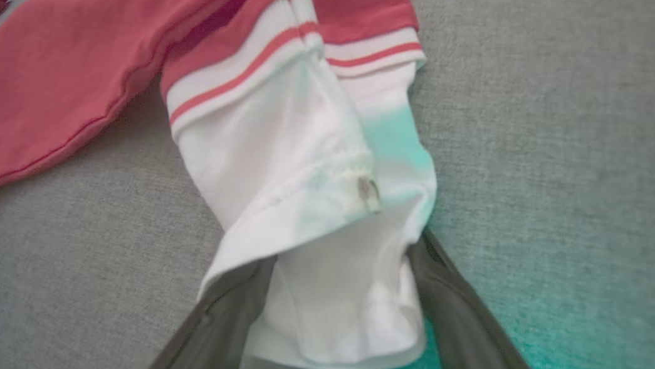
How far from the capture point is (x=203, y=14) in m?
0.10

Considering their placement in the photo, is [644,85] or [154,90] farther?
[154,90]

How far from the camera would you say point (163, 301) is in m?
0.11

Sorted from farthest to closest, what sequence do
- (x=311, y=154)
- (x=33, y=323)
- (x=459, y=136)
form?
(x=33, y=323), (x=459, y=136), (x=311, y=154)

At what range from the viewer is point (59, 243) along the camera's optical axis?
0.13 m

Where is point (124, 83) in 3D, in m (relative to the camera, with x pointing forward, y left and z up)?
(0.119, 0.076, 0.038)

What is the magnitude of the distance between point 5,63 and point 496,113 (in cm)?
22.6

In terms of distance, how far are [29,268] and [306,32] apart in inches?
6.22

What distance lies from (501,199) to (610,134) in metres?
0.04

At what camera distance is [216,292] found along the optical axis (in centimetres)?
7.6

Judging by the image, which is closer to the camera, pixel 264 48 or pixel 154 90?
pixel 264 48

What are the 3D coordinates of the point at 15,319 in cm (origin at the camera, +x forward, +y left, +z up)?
(12.7, 13.5, -5.8)

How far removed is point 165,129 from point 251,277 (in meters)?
0.09

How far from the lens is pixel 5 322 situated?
0.421 ft

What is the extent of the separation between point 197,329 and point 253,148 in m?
0.05

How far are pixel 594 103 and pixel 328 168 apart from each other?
0.09 m

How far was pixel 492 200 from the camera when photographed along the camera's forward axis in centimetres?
9.1

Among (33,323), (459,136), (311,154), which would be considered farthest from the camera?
(33,323)

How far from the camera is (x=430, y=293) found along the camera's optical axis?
7.6 cm

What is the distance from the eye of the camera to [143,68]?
4.47 inches

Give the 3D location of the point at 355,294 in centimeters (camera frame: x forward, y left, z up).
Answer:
(8.6, -0.8, -3.1)

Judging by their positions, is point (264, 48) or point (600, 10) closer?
point (264, 48)

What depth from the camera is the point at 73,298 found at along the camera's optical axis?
12.1cm
